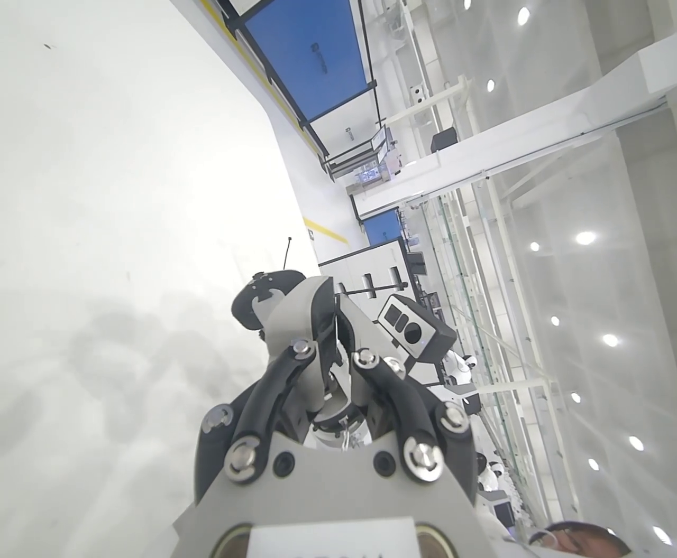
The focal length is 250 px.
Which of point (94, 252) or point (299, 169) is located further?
point (299, 169)

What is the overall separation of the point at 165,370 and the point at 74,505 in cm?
8.6

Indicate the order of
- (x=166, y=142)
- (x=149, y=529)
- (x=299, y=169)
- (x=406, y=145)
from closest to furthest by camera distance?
1. (x=149, y=529)
2. (x=166, y=142)
3. (x=299, y=169)
4. (x=406, y=145)

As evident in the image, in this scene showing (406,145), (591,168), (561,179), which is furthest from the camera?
(406,145)

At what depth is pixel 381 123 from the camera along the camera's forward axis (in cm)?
301.7

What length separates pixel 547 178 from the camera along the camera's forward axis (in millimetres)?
3347

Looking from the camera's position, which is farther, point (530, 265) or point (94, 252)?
point (530, 265)

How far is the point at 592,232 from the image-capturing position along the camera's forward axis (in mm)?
2890

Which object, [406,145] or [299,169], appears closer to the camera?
[299,169]

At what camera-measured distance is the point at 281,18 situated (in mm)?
1620

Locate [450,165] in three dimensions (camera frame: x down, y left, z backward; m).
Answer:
(-1.848, -1.666, -3.399)

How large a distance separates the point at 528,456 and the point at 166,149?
21.029 ft

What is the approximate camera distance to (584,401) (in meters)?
3.61

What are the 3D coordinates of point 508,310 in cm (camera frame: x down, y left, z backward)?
(29.9, -317.6, -433.7)

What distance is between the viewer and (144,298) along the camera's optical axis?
0.19 meters

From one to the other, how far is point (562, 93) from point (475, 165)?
1.07 m

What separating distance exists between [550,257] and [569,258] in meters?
0.30

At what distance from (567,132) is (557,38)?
1.13m

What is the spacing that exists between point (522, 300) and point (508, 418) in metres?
2.24

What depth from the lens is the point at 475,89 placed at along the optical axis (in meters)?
3.93

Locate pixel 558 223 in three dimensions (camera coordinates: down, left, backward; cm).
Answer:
(-99.7, -317.2, -331.9)

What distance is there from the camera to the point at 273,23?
163.7 centimetres

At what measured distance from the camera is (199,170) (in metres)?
0.29
